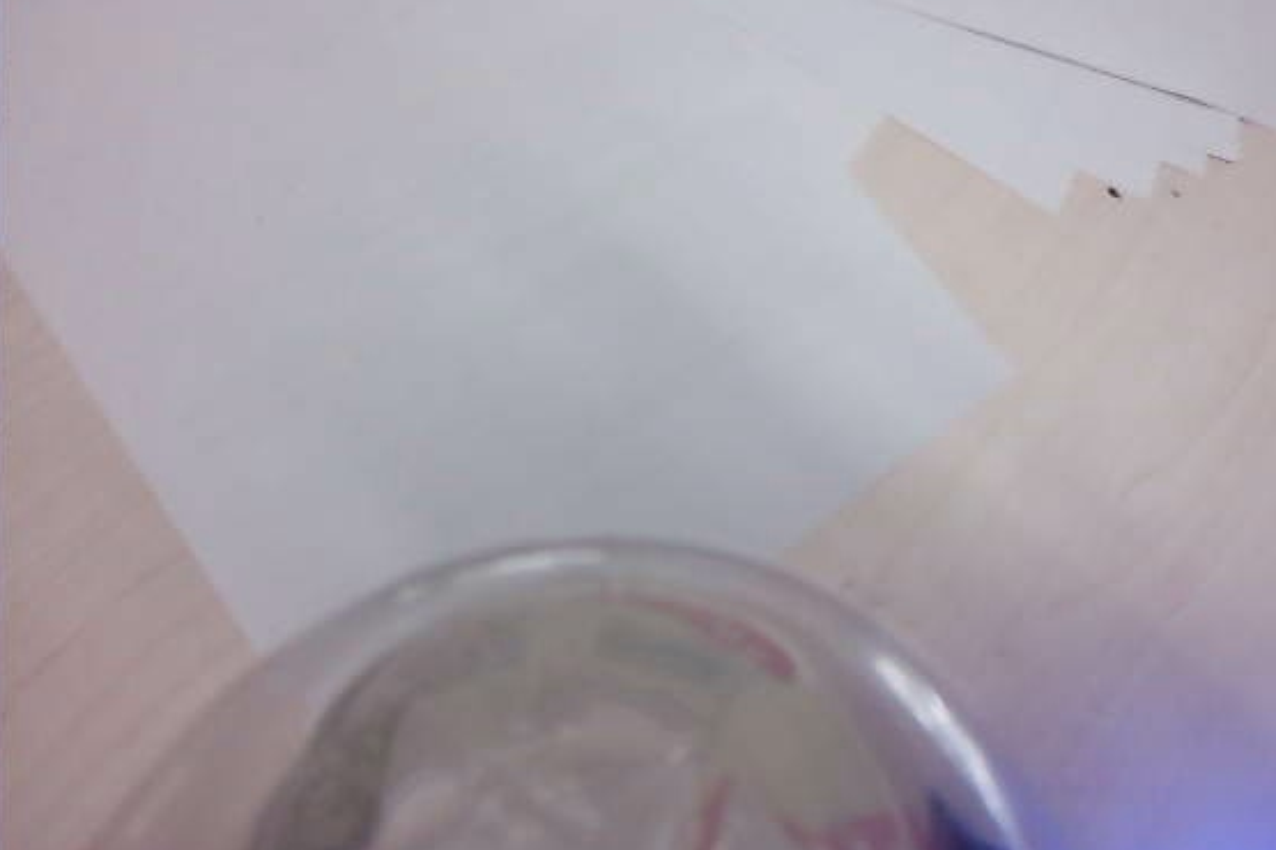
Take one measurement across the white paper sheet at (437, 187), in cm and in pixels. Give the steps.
Actual span ≈ 24.1 cm
Edge pixels: (15, 264), (865, 110)
Span in pixels = √((865 - 15)² + (264 - 110)²) = 864 px
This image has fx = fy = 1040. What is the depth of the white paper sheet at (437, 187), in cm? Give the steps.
Depth = focal length × actual span / span in pixels = 1040 × 24.1 / 864 = 29.0 cm
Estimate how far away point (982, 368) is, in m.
0.314
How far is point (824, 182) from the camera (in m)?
0.325
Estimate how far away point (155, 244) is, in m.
0.269
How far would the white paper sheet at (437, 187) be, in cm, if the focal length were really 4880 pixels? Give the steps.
Depth = focal length × actual span / span in pixels = 4880 × 24.1 / 864 = 136.1 cm
